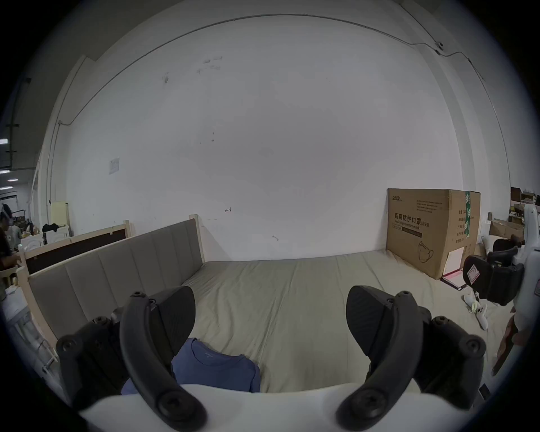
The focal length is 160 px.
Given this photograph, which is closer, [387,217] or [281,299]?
[281,299]

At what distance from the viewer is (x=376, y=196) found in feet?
3.452

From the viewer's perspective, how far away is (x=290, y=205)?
1.107 meters

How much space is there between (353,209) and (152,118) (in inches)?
77.08

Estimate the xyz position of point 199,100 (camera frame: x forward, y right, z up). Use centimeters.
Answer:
(102.4, -59.2, 97.4)

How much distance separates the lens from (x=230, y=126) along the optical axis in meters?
1.050

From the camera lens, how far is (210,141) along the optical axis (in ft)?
3.526

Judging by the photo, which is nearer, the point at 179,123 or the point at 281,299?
the point at 281,299

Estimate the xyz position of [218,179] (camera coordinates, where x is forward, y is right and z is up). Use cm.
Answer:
(111.2, -37.8, 27.7)

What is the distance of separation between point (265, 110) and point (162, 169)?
976 millimetres

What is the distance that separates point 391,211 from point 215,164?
1.405 m

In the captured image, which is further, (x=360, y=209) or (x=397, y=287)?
(x=360, y=209)

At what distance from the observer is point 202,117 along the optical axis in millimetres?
1048

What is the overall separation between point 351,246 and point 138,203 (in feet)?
6.327

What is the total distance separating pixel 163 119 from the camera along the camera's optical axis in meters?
1.064

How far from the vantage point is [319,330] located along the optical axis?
0.455 m

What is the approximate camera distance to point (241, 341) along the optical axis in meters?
0.430

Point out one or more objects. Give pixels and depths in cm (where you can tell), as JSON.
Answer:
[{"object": "olive bed sheet", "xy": [292, 306], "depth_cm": 61.2}, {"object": "blue short-sleeved shirt", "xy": [216, 370]}]
